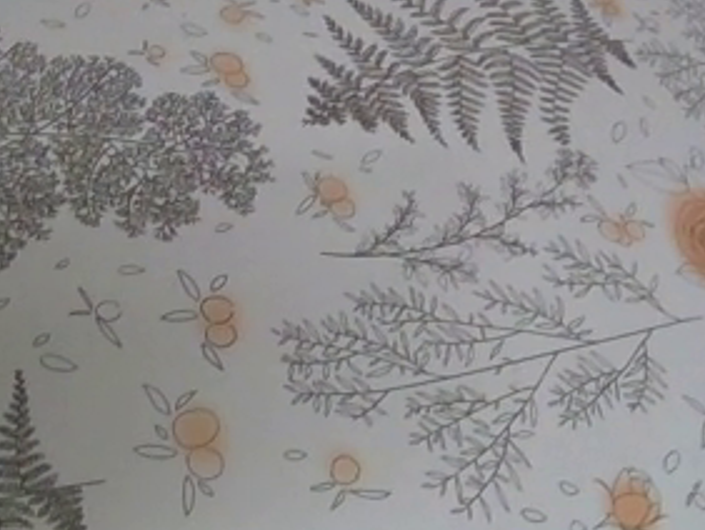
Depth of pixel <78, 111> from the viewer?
Somewhere near 30.7cm.
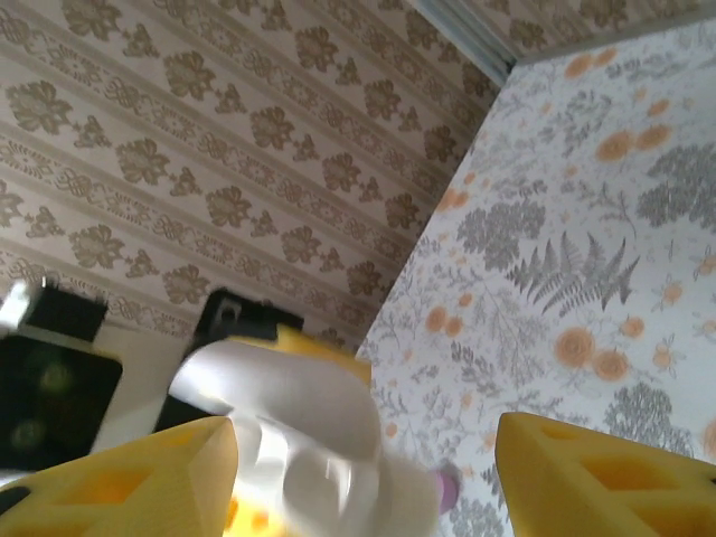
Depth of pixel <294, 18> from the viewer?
Somewhere near 66.0cm.
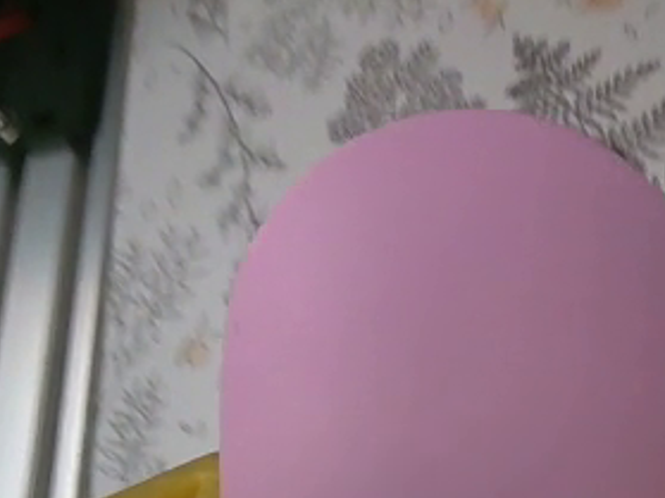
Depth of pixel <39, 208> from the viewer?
Somewhere near 37.8cm.
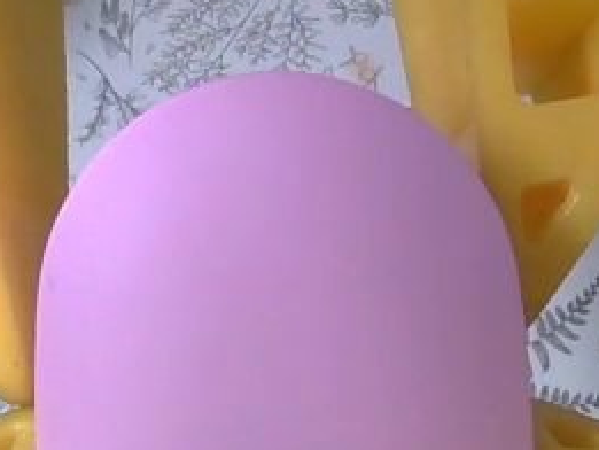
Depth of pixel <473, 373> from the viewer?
Somewhere near 7.3cm.
